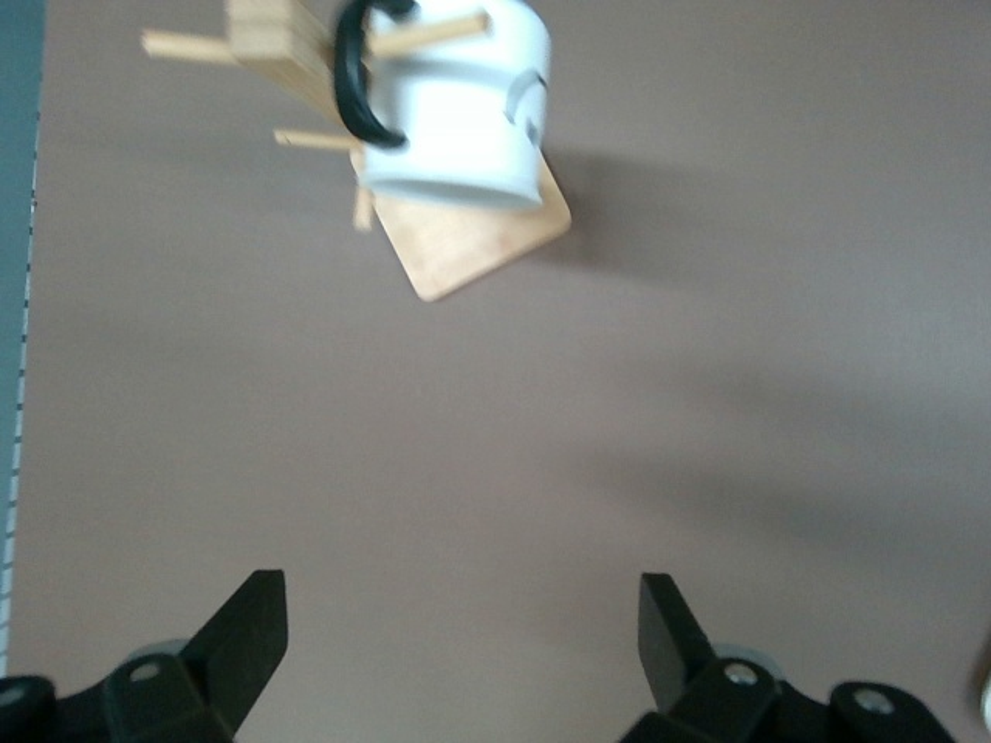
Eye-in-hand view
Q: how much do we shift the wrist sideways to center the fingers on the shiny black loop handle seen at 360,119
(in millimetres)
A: 49 left
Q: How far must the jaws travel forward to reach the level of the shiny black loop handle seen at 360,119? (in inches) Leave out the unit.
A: 4.0
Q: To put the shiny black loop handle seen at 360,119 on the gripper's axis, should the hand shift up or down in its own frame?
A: up
